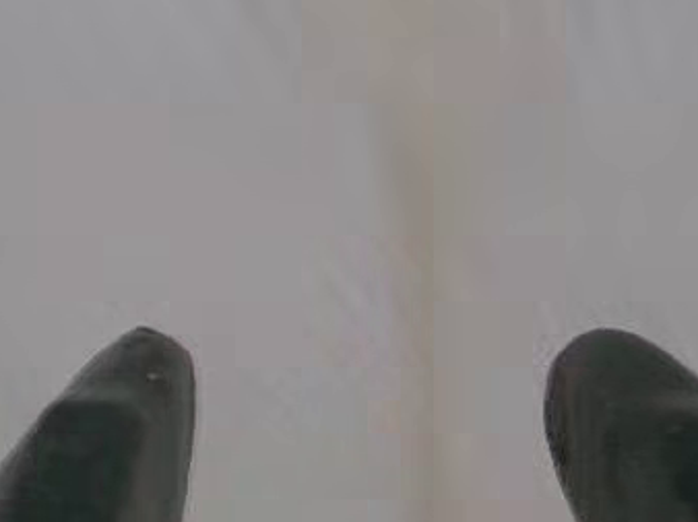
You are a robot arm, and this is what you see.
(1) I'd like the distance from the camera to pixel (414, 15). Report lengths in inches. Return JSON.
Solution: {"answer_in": 5}
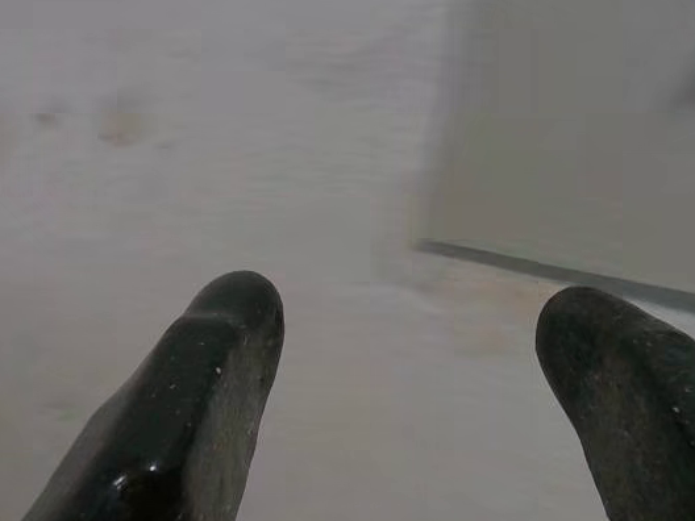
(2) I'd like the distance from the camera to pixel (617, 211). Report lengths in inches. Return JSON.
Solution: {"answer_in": 8}
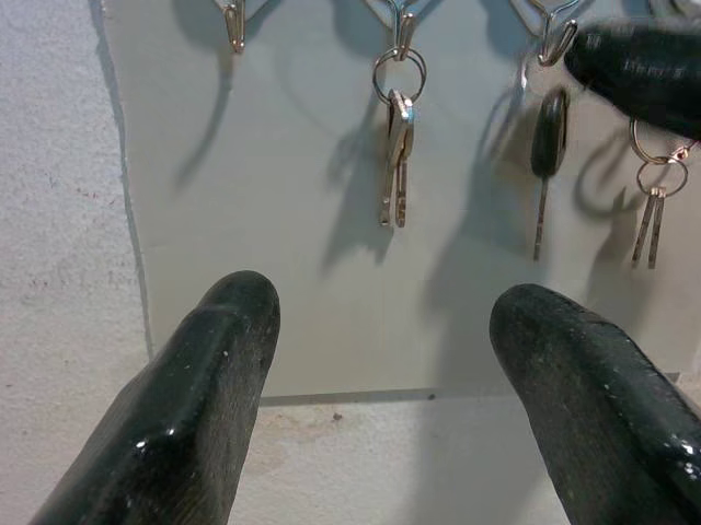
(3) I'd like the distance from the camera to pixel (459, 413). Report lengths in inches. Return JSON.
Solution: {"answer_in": 10}
